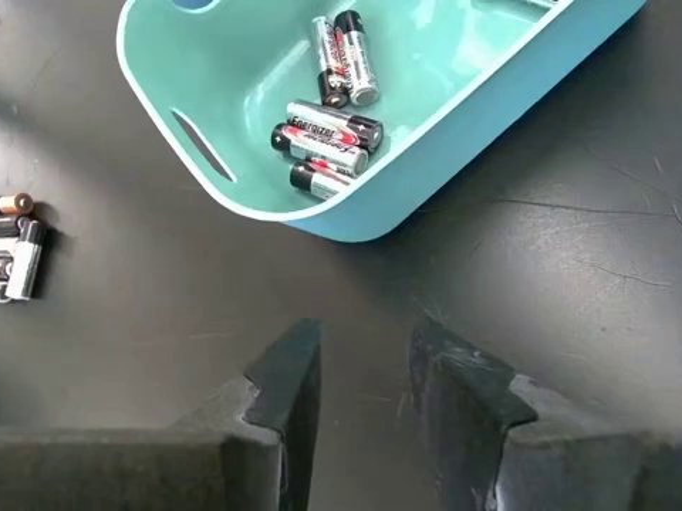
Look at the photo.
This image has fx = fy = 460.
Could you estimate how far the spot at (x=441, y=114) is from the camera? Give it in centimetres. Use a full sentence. From where the picture was taken, the spot at (x=441, y=114) is about 13.0 centimetres away.
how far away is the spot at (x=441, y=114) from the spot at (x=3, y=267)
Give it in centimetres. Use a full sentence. The vector from the spot at (x=3, y=267) to the spot at (x=441, y=114) has a length of 28.7 centimetres.
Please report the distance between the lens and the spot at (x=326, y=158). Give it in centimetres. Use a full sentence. The depth of the spot at (x=326, y=158) is 21.7 centimetres.
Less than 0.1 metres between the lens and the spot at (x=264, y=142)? no
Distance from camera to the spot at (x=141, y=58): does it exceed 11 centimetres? yes
